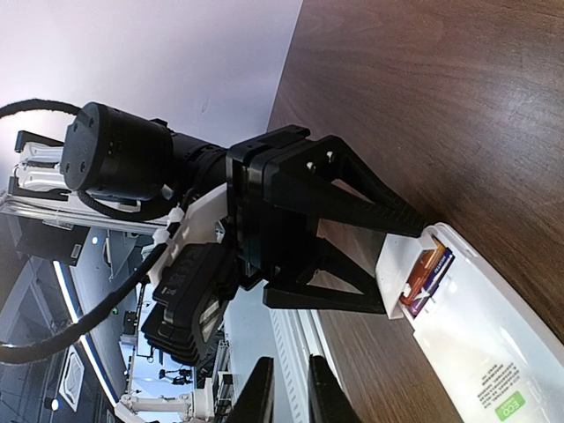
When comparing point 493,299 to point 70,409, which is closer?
point 493,299

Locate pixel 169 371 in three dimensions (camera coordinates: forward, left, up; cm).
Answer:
(310.1, 142.4, -197.4)

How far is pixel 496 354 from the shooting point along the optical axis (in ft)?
0.30

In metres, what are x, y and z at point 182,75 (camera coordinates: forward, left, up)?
(0.573, 0.222, 0.288)

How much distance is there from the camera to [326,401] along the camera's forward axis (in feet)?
0.22

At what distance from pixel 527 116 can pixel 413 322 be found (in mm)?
120

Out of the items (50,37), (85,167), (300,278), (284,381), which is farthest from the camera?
(50,37)

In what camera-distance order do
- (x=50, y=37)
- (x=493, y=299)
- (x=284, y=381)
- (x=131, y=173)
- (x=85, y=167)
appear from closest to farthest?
(x=493, y=299) < (x=85, y=167) < (x=131, y=173) < (x=284, y=381) < (x=50, y=37)

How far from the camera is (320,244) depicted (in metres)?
0.21

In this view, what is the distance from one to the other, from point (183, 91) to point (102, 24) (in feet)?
0.82

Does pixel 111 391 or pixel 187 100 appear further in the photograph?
pixel 111 391

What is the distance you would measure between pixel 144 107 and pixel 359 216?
627 mm

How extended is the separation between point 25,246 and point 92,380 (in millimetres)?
4947

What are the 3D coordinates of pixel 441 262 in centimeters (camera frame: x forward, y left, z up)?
(13.3, -7.7, -2.6)

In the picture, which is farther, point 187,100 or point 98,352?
point 98,352

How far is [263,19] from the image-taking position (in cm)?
53.0

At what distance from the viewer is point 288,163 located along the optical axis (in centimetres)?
13.6

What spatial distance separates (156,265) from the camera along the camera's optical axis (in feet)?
0.37

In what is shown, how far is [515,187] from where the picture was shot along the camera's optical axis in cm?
11.0

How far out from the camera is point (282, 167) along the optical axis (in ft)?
0.43

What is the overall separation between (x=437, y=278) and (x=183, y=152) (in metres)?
0.17

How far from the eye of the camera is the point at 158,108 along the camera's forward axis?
60.6 centimetres

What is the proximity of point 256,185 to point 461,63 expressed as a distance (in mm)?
141
